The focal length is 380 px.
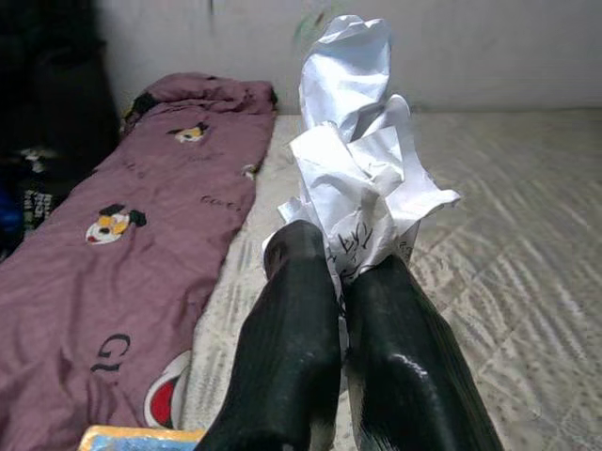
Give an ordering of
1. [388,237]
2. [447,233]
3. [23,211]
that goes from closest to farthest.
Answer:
[388,237], [447,233], [23,211]

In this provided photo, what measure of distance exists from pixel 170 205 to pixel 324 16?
0.814 m

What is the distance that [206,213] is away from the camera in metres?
0.803

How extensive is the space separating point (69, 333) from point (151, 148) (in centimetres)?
63.8

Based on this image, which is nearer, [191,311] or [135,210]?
[191,311]

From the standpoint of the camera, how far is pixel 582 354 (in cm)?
53.5

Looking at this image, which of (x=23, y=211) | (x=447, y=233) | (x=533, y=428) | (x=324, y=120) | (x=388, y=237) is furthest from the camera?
(x=23, y=211)

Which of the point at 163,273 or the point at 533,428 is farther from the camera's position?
the point at 163,273

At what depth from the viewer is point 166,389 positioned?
0.484 metres

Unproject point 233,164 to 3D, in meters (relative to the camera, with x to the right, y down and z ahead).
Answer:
(-0.170, -0.149, 0.975)

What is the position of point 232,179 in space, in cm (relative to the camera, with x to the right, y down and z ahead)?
(-16.2, -10.4, 91.7)

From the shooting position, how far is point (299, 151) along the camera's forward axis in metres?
0.089

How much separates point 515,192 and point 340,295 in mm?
964

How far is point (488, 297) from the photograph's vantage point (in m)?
0.627

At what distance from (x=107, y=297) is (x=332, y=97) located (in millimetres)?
623

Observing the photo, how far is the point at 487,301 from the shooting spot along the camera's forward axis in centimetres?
62.1

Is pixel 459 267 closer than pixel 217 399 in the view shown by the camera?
No

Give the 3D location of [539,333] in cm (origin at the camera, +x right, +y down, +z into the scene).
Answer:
(35.2, 16.2, 56.7)

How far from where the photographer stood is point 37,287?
2.093 ft

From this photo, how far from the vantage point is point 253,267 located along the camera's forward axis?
70.5 centimetres

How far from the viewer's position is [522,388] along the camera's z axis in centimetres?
49.6

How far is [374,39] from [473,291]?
0.626 metres

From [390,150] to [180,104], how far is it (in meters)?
1.315
